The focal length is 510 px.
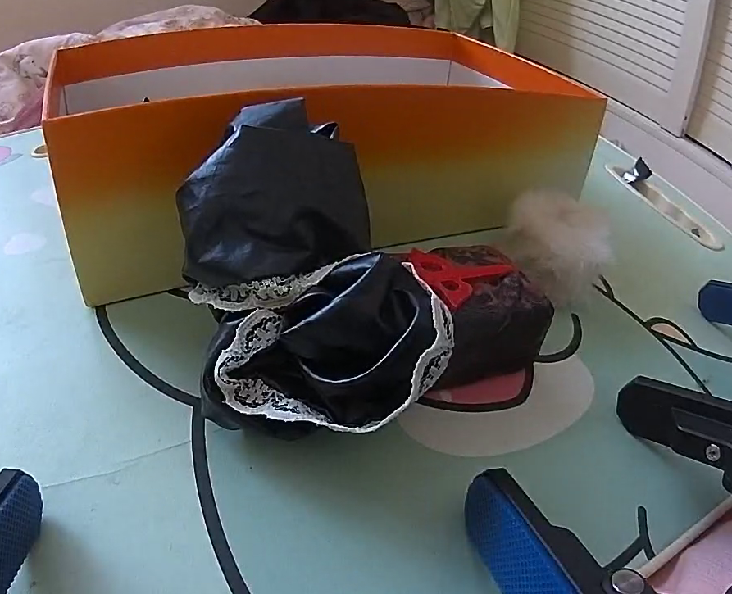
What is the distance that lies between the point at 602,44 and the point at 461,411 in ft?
3.53

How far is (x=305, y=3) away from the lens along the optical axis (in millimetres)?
1086

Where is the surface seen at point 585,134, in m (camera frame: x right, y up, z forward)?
(0.109, 0.077, 0.218)

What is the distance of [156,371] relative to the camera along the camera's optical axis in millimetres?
139

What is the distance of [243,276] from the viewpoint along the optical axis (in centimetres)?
11.8

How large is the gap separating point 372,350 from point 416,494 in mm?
40

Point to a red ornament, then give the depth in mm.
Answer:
(460, 276), 147 mm

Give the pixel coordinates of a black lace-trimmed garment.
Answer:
(320, 357)

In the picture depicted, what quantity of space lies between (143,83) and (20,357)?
0.521ft

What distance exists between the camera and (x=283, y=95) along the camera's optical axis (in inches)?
5.49

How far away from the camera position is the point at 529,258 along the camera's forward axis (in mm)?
188

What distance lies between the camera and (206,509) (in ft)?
0.35

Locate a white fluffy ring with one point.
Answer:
(566, 242)

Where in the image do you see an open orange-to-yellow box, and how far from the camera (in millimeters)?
(472, 159), 193 millimeters

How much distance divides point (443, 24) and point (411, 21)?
0.08 metres

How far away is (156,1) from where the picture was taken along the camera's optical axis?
1075 millimetres

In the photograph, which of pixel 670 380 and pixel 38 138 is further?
pixel 38 138

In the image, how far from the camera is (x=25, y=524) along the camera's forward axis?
8.5cm

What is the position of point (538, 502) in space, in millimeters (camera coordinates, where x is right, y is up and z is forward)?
(49, -54, 124)

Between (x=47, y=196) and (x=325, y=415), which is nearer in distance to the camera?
(x=325, y=415)
